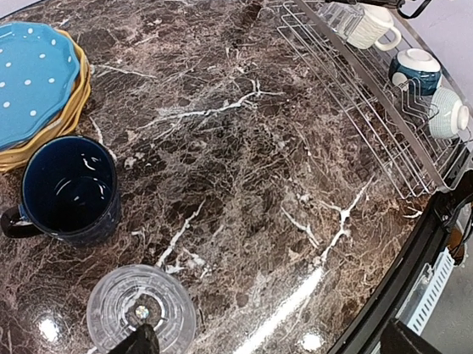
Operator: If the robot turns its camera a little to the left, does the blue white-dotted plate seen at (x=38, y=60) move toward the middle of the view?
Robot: yes
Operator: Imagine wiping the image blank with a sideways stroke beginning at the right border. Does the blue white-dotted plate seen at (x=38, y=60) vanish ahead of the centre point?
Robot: no
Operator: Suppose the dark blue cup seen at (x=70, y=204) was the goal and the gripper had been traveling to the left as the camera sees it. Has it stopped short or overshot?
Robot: stopped short
